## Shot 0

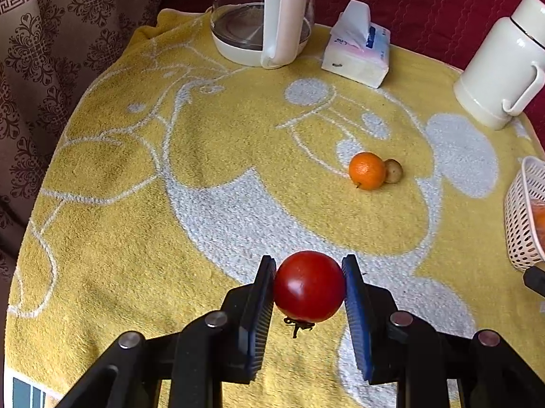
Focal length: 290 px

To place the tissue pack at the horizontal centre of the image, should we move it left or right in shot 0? left
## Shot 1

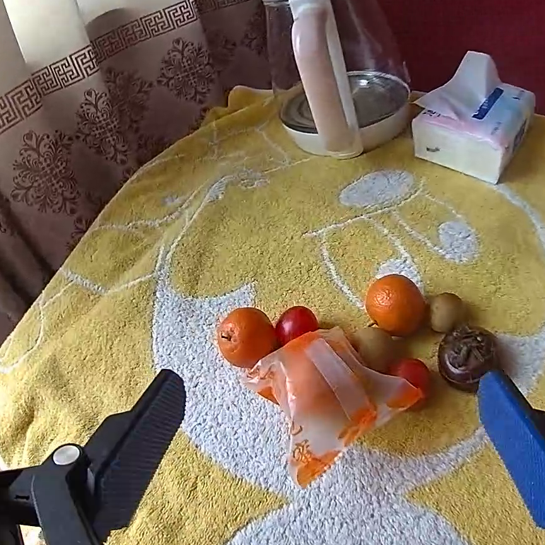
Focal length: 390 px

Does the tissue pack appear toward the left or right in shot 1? right
